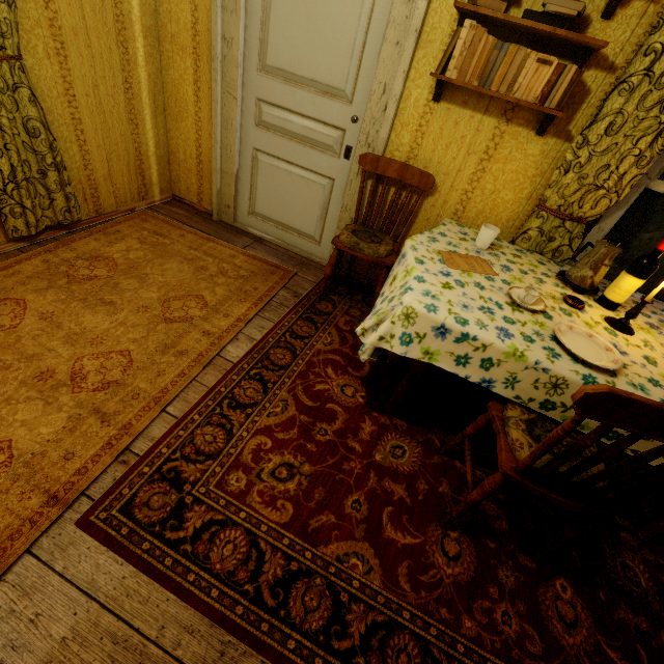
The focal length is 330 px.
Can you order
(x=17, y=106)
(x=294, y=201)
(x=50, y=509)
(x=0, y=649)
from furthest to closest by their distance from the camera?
(x=294, y=201) > (x=17, y=106) > (x=50, y=509) > (x=0, y=649)

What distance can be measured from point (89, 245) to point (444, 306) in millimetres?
2736

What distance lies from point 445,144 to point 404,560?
8.26 feet

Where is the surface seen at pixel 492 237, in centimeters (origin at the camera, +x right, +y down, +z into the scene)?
(99, -59, 206)

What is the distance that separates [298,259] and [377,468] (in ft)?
6.92

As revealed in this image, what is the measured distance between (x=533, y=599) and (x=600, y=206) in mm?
2174

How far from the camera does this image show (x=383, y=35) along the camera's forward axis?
2.17 meters

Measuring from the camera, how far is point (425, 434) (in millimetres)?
2031

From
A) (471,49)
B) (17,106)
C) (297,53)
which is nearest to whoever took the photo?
(471,49)

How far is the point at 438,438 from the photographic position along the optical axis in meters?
2.03

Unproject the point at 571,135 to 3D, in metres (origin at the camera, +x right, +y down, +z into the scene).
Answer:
(1.46, -1.20, 2.03)

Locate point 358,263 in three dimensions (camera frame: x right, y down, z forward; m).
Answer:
(0.25, -0.64, 3.08)

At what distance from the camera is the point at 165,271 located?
261cm

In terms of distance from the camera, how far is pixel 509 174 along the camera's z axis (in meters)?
2.26

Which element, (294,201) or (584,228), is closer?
(584,228)

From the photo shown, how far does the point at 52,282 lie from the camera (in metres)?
2.24

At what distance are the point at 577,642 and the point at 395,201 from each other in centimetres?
272

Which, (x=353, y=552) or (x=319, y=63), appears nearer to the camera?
(x=353, y=552)

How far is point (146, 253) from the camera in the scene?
272cm

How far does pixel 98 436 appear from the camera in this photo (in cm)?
158

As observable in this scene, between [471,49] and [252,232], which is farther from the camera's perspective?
[252,232]

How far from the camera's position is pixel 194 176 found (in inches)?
130

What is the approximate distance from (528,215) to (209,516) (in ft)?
8.77
